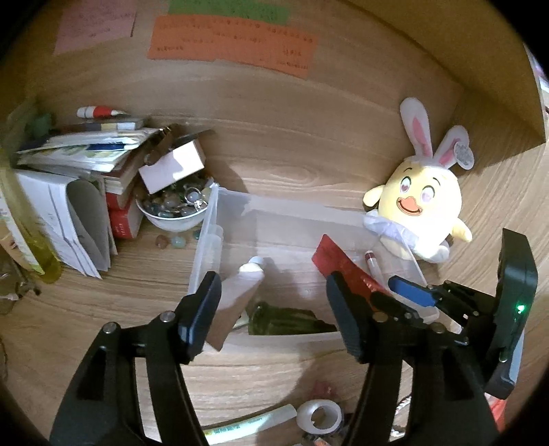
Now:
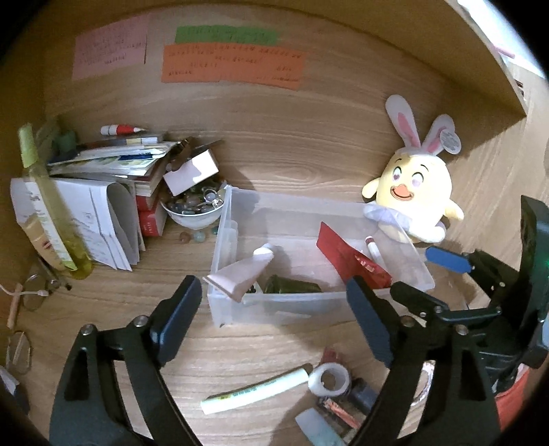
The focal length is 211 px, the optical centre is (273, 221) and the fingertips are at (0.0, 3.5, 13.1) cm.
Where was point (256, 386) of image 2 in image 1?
[239, 422]
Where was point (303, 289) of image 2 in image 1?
[296, 317]
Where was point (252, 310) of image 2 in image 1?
[235, 337]
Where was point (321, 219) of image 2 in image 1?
[320, 229]
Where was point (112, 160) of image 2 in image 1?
[79, 150]
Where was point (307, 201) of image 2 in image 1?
[303, 206]
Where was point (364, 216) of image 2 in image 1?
[364, 226]
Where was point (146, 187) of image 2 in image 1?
[117, 183]
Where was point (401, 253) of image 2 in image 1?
[401, 270]
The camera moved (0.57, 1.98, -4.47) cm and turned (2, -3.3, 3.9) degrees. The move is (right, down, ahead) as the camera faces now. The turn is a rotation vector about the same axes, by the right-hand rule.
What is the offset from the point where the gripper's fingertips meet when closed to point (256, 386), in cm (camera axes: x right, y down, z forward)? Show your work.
Match in image 1: (239, 422)
Lens distortion: too large to triangulate
Depth ≈ 15.4 cm
Right of the camera ≈ -1.6 cm
Down from the camera ≈ 15.6 cm
From the fingertips = (right, down, depth) − fingertips = (-1.6, 15.6, 15.4) − (0.0, 3.5, 13.1) = (-1.6, 12.1, 2.3) cm
Would closing now pinch that exact spot? no
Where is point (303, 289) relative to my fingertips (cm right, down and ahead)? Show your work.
Match in image 1: (296, 317)
Lens distortion: too large to triangulate
Depth ≈ 21.4 cm
Right of the camera ≈ 3.2 cm
Down from the camera ≈ 7.2 cm
From the fingertips = (right, down, depth) − fingertips = (3.2, 7.2, 21.4) − (0.0, 3.5, 13.1) = (3.2, 3.7, 8.3) cm
Would closing now pinch that exact spot? no
